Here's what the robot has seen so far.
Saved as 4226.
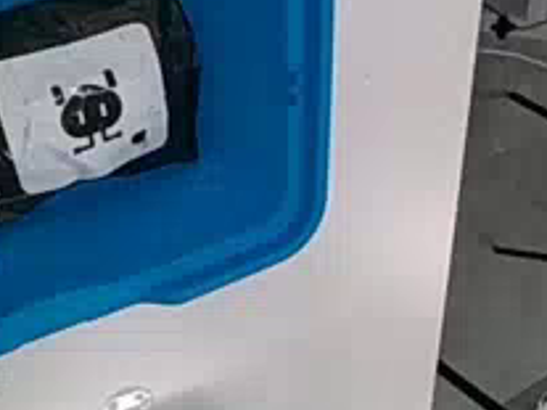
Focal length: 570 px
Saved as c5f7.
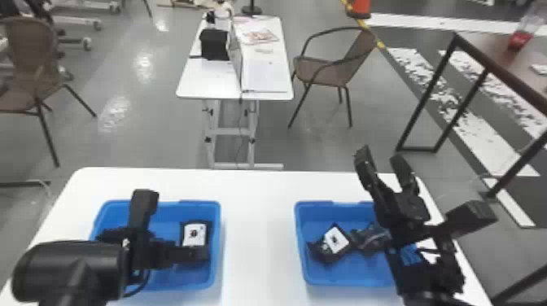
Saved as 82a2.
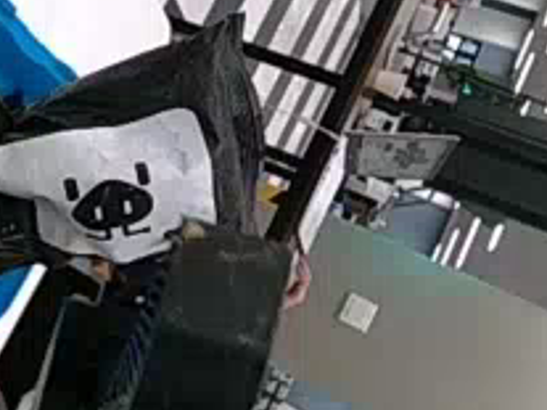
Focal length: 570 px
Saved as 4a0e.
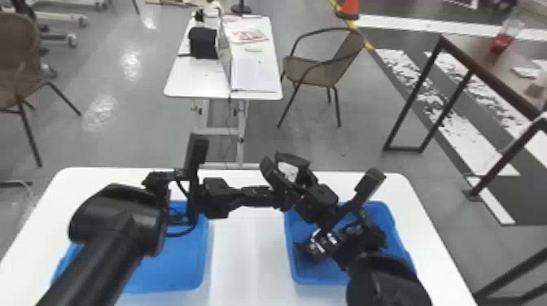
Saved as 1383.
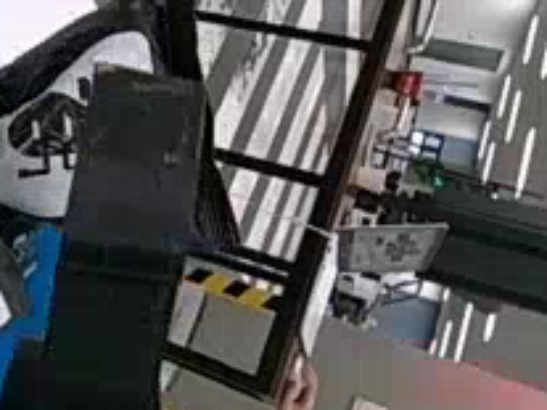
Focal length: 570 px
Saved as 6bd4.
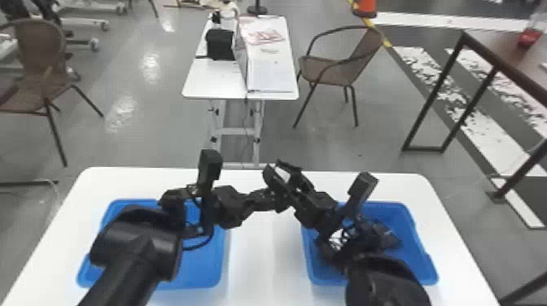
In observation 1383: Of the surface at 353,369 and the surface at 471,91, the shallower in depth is the surface at 353,369.
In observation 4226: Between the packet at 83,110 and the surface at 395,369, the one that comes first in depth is the packet at 83,110.
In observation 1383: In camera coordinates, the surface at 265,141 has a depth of 4.298 m.
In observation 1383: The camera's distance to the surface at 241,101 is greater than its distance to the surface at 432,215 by 1.613 m.
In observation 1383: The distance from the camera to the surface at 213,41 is 2.833 m.
